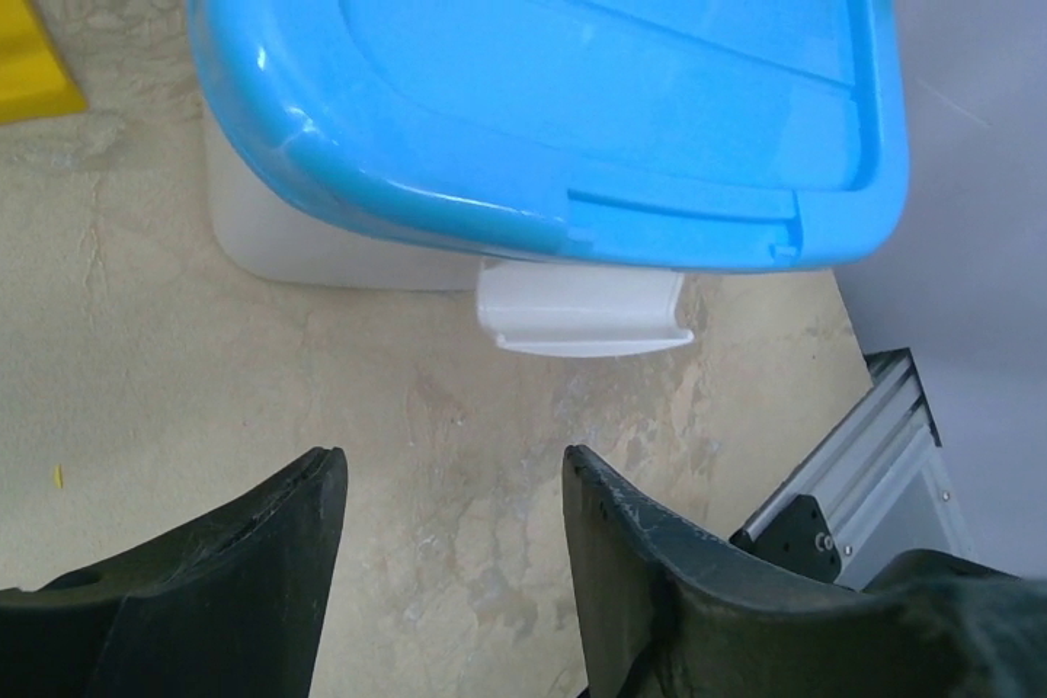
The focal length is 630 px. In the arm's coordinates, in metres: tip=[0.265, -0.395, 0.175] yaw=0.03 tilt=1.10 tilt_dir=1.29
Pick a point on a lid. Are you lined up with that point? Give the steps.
Lid: pixel (623, 131)
Going straight down, the gripper lands at: (286, 457)
Error right in the picture ~ 0.030 m
Error up in the picture ~ 0.078 m
Picture right, in the arm's axes = (cos(yaw), sin(yaw)) = (cos(0.03), sin(0.03)) = (1.000, 0.030)
Picture up, in the arm's axes = (-sin(yaw), cos(yaw)) = (-0.030, 1.000)
Move = error right * picture right + error up * picture up = 0.030 * (1.000, 0.030) + 0.078 * (-0.030, 1.000) = (0.028, 0.079) m
Goal = tip + move = (0.265, -0.395) + (0.028, 0.079) = (0.293, -0.316) m
Length of the move = sqrt(0.028**2 + 0.079**2) = 0.084 m
Lined up (within 0.02 m)? 0.084 >= 0.02, so no
